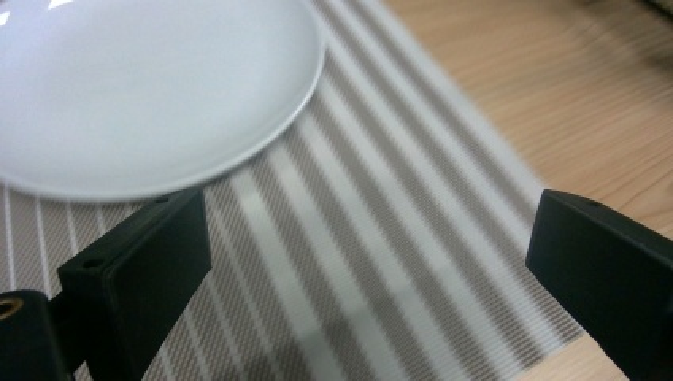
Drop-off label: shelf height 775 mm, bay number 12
(1) Can you tell me which is farther away, the point at [59, 223] or the point at [632, 70]? Answer in a sentence.
Solution: Comparing the point at [59, 223] with the point at [632, 70], the object at greater depth is the point at [632, 70].
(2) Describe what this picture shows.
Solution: A robot gripper's two dark jaws are open above a grey and white striped mat on a wooden surface, with a white plate at the upper left.
(3) The point at [319, 297] or the plate at [143, 88]: which one is nearer the camera? Answer in a sentence.
Solution: Between the point at [319, 297] and the plate at [143, 88], the one that comes first in depth is the point at [319, 297].
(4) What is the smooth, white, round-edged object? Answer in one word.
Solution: Plate
(5) When you look at this photo, can you tell me which of the two, the point at [48, 86] or the mat at [365, 238], is positioned farther away from the camera that took it? Answer in a sentence.
Solution: Between the point at [48, 86] and the mat at [365, 238], the one lying at greater depth is the point at [48, 86].
(6) i need the depth for the point at [234, 162]
Answer in a sentence.
Solution: Judging by eye, the point at [234, 162] is 163 mm from the camera.
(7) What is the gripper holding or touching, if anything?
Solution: The gripper isn't holding anything.
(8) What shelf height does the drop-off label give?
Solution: 775 mm
